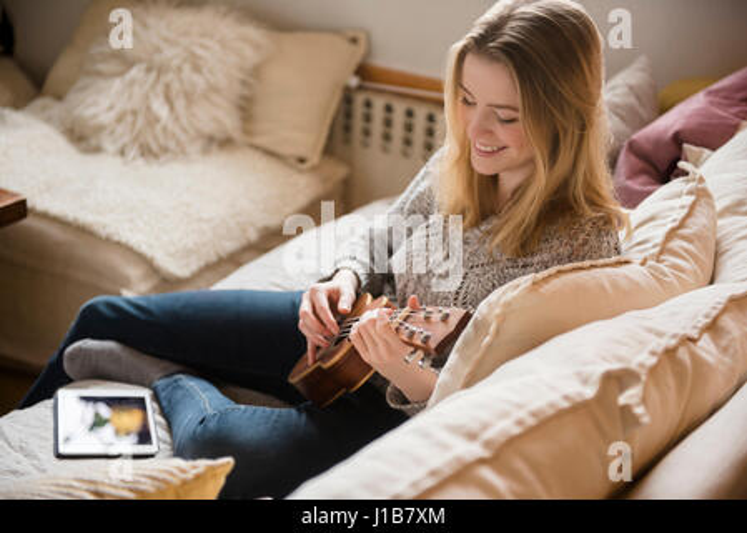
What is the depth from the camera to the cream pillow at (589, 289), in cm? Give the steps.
Edges: (429, 401), (716, 218)
Real size across the view ≈ 41.0 cm
Size in pixels = √((716 − 429)² + (401 − 218)²) = 340 px
Focal length ≈ 770 px
Distance from the camera = focal length × real size ÷ size in pixels = 770 × 41.0 ÷ 340 = 92.9 cm
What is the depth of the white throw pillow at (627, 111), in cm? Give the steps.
Edges: (644, 55), (611, 167)
Real size across the view ≈ 28.0 cm
Size in pixels = √((644 − 611)² + (167 − 55)²) = 117 px
Distance from the camera = focal length × real size ÷ size in pixels = 770 × 28.0 ÷ 117 = 184.3 cm
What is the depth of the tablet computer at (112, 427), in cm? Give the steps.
Edges: (53, 423), (155, 423)
Real size across the view ≈ 16.9 cm
Size in pixels = 155 − 53 = 102 px
Distance from the camera = focal length × real size ÷ size in pixels = 770 × 16.9 ÷ 102 = 127.6 cm
